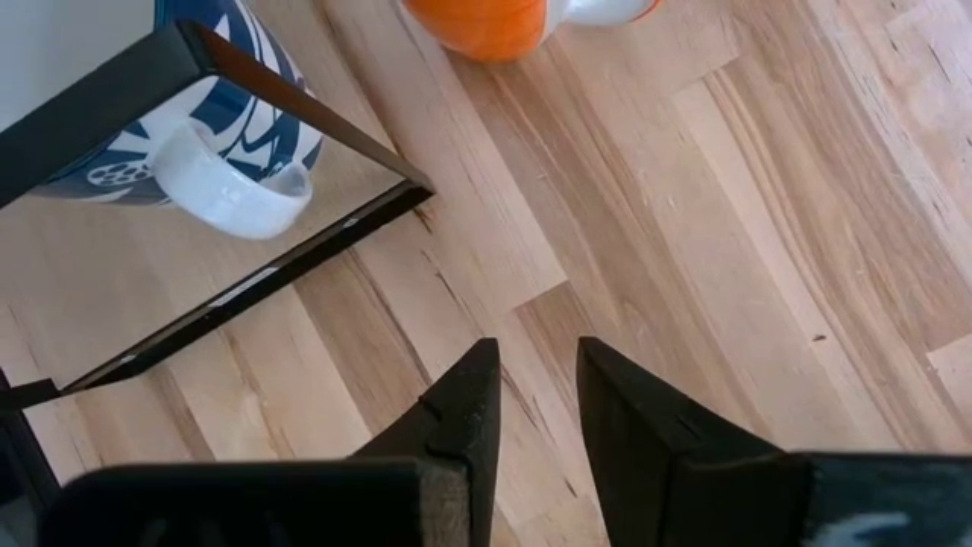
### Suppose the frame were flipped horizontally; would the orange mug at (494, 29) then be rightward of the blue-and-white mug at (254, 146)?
no

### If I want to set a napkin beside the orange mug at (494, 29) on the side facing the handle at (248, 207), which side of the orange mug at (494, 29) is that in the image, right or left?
left

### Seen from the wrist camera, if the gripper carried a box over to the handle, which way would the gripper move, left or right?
left

